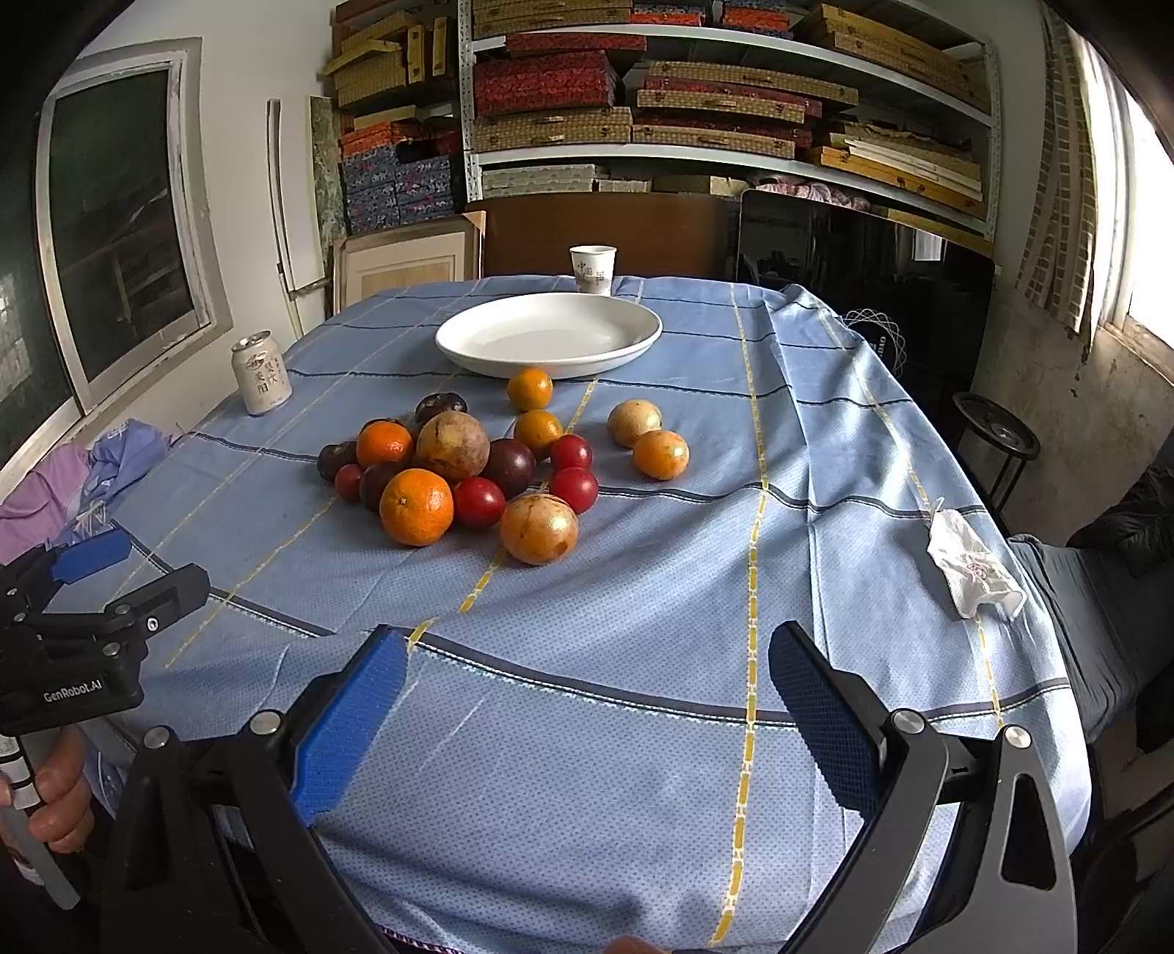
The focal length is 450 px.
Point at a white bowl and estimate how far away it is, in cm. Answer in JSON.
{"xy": [560, 332], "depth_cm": 53.9}
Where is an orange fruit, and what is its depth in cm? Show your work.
Position in the image: (417, 498)
Edge pixels: (416, 468), (416, 546)
Apparent size = 546 − 468 = 78 px
Real size ≈ 4.6 cm
Depth = focal length × real size ÷ apparent size = 450 × 4.6 ÷ 78 = 26.5 cm
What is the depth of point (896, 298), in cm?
112.1
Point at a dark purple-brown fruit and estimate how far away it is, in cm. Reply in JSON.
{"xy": [376, 475], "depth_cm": 28.2}
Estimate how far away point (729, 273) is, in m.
1.31
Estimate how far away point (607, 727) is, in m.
0.17
